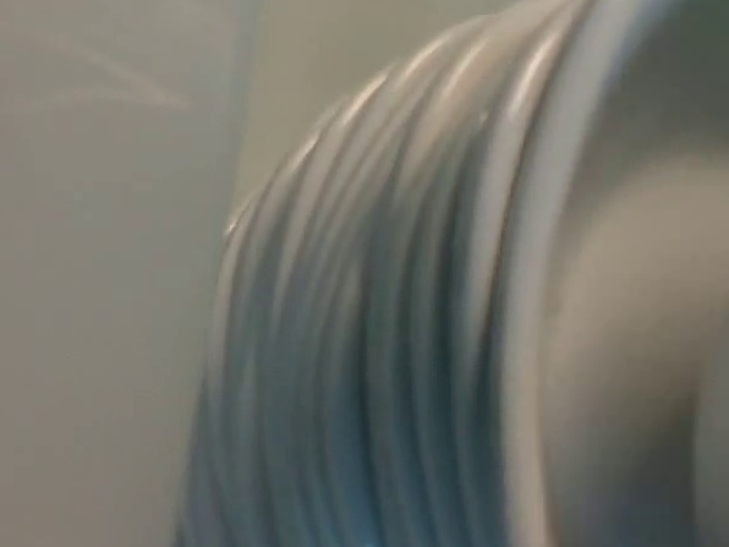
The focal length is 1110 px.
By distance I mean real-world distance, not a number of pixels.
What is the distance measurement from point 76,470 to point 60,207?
5.1 cm

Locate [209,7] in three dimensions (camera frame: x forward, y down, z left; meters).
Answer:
(0.237, -0.055, 0.032)

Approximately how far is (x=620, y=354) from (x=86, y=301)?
0.115 m

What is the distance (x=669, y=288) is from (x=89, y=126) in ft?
0.409

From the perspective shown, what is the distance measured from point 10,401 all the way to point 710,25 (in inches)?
5.57

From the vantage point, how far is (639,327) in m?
0.145

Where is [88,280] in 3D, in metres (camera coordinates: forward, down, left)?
(0.219, 0.002, 0.053)

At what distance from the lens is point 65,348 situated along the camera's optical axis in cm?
21.6

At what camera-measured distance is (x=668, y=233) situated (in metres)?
0.148

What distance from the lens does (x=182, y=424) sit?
8.81 inches

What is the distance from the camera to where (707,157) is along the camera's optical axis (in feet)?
0.493

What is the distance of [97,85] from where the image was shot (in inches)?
8.83

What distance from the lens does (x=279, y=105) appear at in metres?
0.241

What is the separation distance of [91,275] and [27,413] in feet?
0.095

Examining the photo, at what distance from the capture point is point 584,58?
0.403 ft

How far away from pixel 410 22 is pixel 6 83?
0.306ft

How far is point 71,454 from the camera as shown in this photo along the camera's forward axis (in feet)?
0.704

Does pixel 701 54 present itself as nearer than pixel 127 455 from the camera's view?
Yes

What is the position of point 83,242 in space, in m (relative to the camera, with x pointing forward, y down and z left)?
(0.220, -0.006, 0.054)
